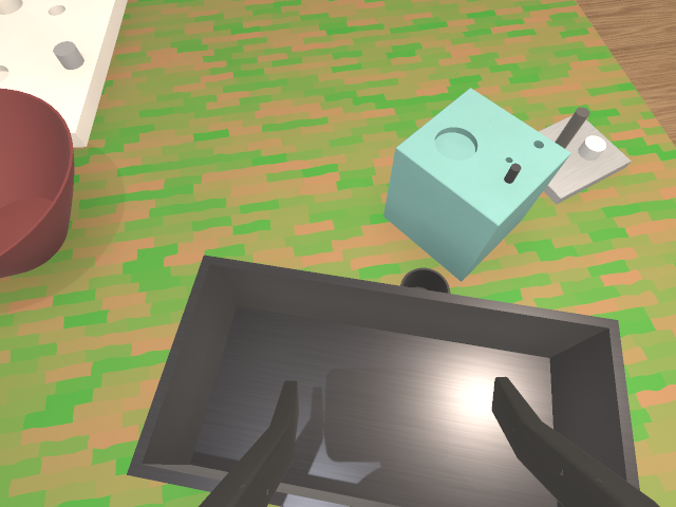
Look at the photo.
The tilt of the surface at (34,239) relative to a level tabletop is 62 degrees.
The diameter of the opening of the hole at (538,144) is 0.006 metres.
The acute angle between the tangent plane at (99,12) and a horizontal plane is 0 degrees.
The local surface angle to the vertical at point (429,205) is 0 degrees.
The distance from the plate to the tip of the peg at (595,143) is 0.011 metres.
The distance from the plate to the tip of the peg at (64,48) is 0.014 metres.
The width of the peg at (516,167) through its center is 0.005 metres.
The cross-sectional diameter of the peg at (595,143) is 0.016 metres.
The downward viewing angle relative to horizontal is 63 degrees.
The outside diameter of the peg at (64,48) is 0.018 metres.
